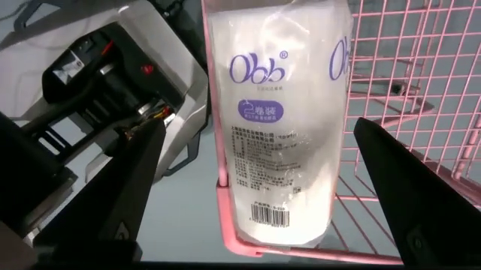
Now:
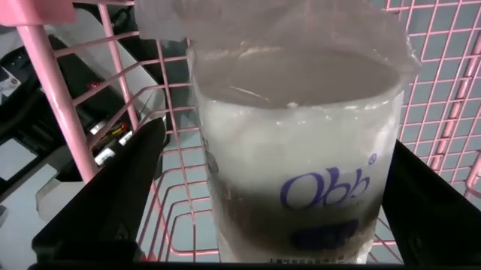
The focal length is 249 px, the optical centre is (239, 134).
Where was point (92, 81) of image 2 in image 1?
[145, 64]
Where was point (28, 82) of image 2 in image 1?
[90, 65]
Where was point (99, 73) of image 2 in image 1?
[152, 58]
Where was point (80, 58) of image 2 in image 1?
[137, 43]
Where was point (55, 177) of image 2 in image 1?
[103, 153]
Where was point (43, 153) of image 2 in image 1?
[99, 126]
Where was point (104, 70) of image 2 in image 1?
[156, 55]
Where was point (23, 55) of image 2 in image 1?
[89, 40]
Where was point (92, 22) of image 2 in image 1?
[150, 11]
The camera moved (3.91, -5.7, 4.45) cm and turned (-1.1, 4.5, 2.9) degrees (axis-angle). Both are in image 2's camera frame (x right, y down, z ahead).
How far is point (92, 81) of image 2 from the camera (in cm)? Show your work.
In image 1: (145, 64)
Lens distortion: small
With the camera's turn undone = (145, 64) rotated by (1.1, -4.5, -2.9) degrees = (118, 62)
Disparity in x = 118 - 92 = 26 px
Pixels from centre = 118 - 239 = -121 px
Depth = (focal length * move right - pixels from centre * move ahead) / disparity = (249 * 3.91 - (-121) * 4.45) / 26 = (973.59 - (-538.45)) / 26 = 1512.04 / 26 = 58.2 cm
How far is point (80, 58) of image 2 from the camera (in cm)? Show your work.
In image 1: (137, 43)
Lens distortion: small
With the camera's turn undone = (137, 43) rotated by (1.1, -4.5, -2.9) degrees = (108, 40)
Disparity in x = 108 - 80 = 28 px
Pixels from centre = 108 - 239 = -131 px
Depth = (focal length * move right - pixels from centre * move ahead) / disparity = (249 * 3.91 - (-131) * 4.45) / 28 = (973.59 - (-582.95)) / 28 = 1556.54 / 28 = 55.6 cm
